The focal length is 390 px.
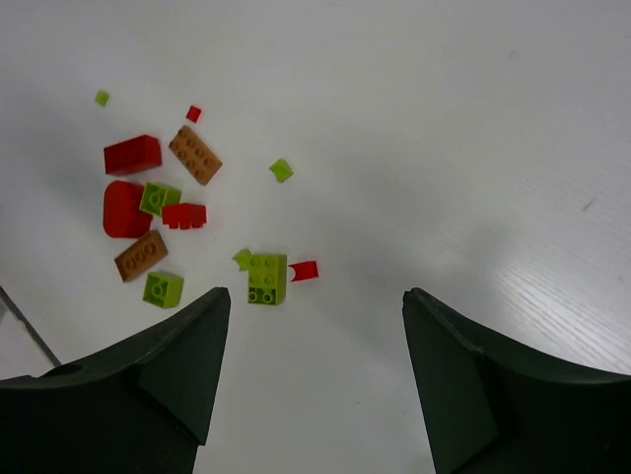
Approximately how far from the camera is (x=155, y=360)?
0.084m

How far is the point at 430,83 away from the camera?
331 mm

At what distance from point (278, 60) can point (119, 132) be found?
0.218m

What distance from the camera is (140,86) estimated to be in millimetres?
451

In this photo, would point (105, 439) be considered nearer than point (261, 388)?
Yes

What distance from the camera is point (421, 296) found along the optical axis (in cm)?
13.2

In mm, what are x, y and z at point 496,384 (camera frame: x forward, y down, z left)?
(73, 27, -33)

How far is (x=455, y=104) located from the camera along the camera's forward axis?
1.062 ft

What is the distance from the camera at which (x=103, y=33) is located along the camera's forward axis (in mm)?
476

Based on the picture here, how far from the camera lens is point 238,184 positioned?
1.306ft

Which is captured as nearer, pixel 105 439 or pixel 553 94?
pixel 105 439

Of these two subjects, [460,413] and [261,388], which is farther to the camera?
[261,388]

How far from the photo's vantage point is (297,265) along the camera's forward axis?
358 mm

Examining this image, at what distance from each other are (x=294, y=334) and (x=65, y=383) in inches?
12.37

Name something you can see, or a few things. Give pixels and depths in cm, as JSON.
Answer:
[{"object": "yellow-green brick", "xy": [266, 277], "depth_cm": 36.0}]

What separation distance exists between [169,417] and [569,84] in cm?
34.3

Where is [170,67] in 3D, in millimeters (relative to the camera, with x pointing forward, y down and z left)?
(436, -197, 173)

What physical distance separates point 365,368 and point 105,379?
11.82 inches
